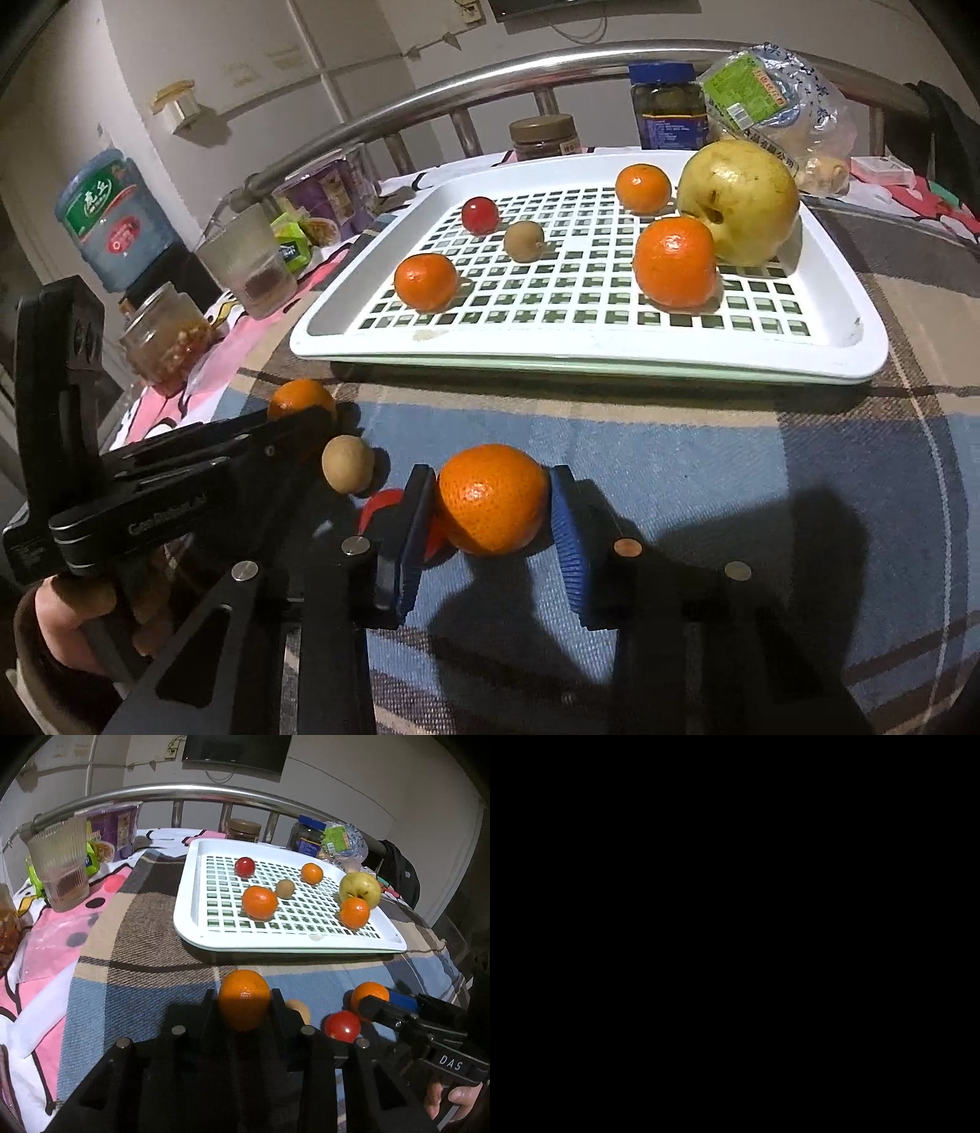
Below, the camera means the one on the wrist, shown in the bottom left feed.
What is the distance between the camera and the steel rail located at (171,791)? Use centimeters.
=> 35.5 centimeters
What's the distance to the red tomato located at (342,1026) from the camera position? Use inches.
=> 4.5 inches
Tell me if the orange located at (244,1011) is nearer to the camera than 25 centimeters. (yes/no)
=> yes
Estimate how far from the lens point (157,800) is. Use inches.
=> 14.4 inches
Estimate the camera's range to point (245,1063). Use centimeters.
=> 10.8 centimeters
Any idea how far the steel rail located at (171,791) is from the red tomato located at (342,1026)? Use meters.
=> 0.595 meters
